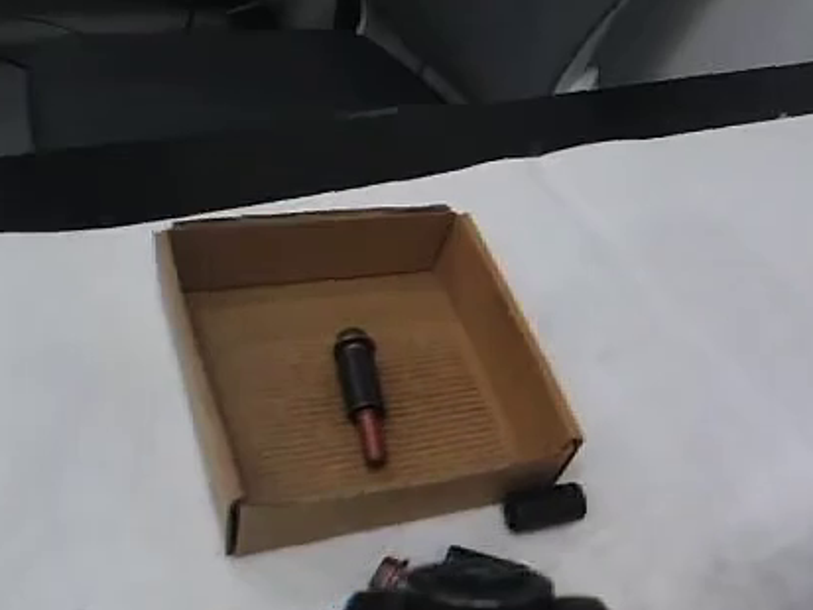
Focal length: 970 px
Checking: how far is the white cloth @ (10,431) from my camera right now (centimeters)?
40.1 centimeters.

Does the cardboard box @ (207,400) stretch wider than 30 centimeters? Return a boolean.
False

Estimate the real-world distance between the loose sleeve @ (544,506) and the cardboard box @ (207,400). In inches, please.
approx 5.9 inches

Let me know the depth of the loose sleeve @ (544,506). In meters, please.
Depth: 0.428 meters.

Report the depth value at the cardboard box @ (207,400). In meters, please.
0.387 meters, roughly.

